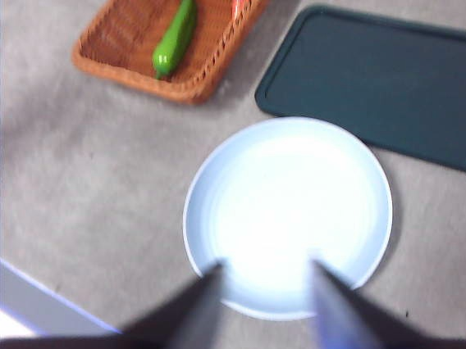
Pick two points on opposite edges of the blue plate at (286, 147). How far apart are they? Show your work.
Actual size ≈ 20.2 cm
Edge pixels: (195, 271), (378, 161)
Size in pixels = √((378 − 195)² + (271 − 161)²) = 214 px
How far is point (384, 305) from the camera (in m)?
0.319
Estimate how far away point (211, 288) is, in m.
0.103
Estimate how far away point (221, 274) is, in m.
0.117
